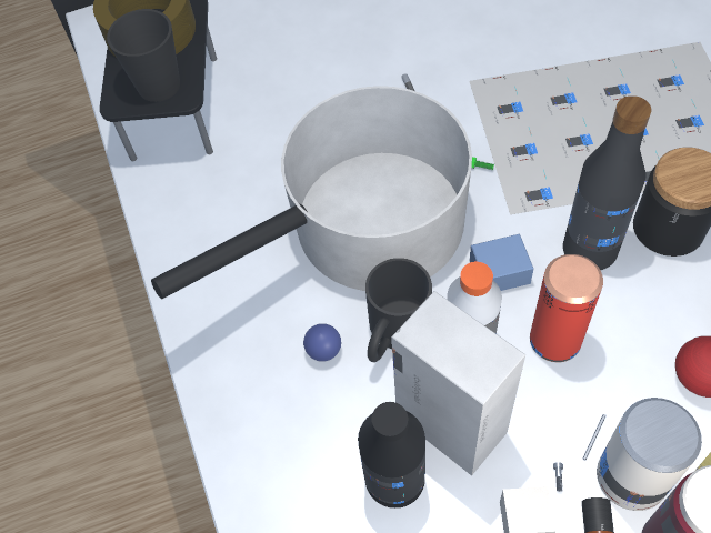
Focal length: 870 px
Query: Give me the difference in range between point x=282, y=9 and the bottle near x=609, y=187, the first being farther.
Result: 36.7 centimetres
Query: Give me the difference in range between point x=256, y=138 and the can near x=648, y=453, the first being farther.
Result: 36.0 centimetres
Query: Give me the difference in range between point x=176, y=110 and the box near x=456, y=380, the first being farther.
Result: 28.2 centimetres
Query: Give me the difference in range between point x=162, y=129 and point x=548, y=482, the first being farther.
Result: 26.2 centimetres
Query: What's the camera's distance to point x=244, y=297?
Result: 97.1 centimetres
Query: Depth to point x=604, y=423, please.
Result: 87.0 centimetres
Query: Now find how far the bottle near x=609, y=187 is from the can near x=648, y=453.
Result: 25.4 centimetres
